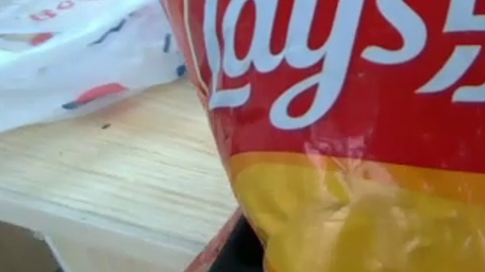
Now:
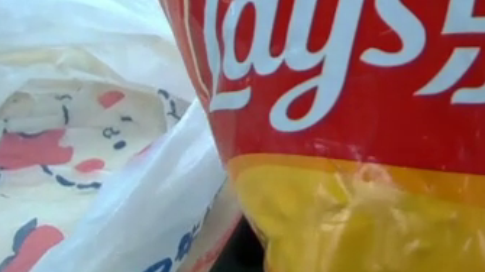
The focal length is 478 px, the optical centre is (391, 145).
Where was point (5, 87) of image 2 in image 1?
out of view
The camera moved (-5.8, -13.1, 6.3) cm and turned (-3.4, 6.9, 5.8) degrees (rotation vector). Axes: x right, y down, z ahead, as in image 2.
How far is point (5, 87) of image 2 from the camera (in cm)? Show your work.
Match in image 1: out of view, so can't triangulate
Depth: about 30.6 cm
